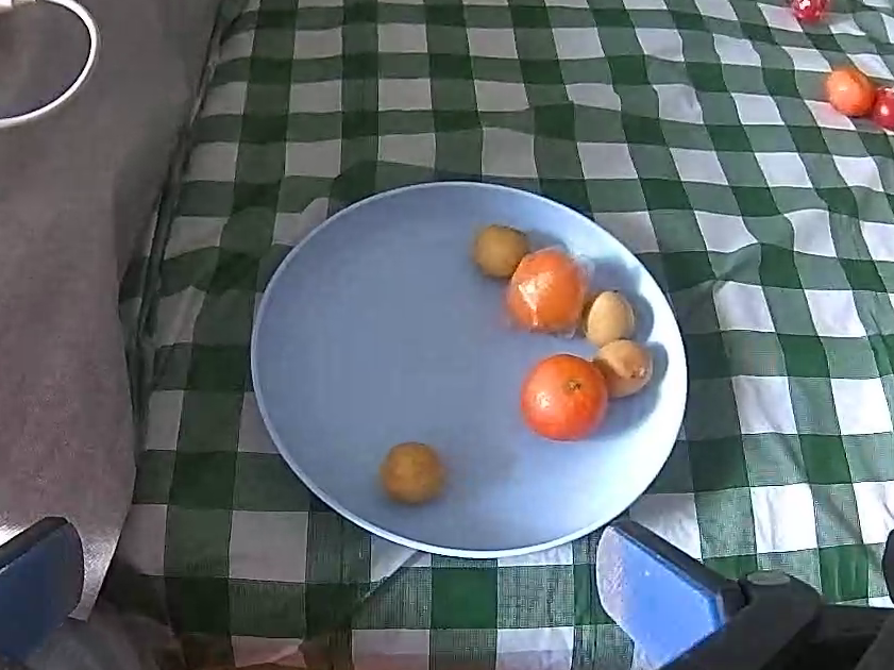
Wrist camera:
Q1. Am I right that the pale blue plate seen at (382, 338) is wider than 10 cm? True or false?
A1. true

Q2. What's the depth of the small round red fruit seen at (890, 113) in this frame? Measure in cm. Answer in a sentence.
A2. The estimated depth of the small round red fruit seen at (890, 113) from the camera is 44.8 cm.

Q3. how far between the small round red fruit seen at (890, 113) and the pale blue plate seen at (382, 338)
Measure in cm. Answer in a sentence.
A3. The straight-line distance between the small round red fruit seen at (890, 113) and the pale blue plate seen at (382, 338) is 40.7 cm.

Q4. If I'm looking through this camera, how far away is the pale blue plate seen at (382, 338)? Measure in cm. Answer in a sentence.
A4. The pale blue plate seen at (382, 338) sits 37.7 cm from the camera.

